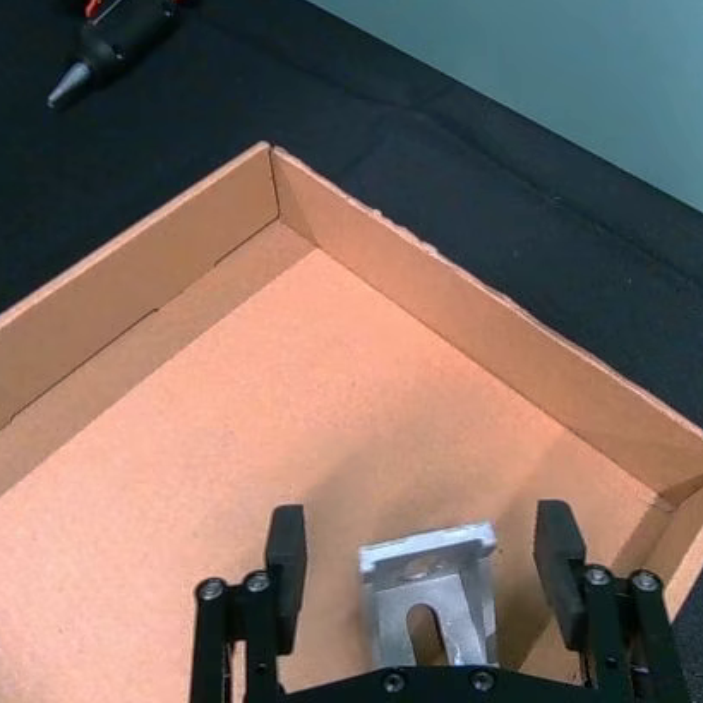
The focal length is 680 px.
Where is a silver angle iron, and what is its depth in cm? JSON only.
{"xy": [424, 609], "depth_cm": 19.7}
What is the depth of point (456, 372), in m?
0.25
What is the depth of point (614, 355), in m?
0.26
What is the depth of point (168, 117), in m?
0.33
